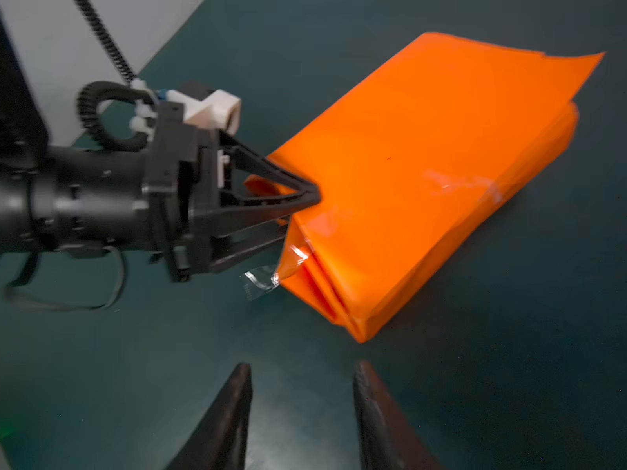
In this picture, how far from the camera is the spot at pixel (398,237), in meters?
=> Somewhere near 0.173 m.
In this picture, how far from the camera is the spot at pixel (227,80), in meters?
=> I'd estimate 0.432 m.
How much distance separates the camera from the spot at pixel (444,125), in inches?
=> 7.6 in.
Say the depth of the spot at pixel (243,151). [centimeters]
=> Looks like 17.2 cm.
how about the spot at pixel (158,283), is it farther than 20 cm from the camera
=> Yes
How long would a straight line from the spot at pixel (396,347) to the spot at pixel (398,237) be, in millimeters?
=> It comes to 94 mm.
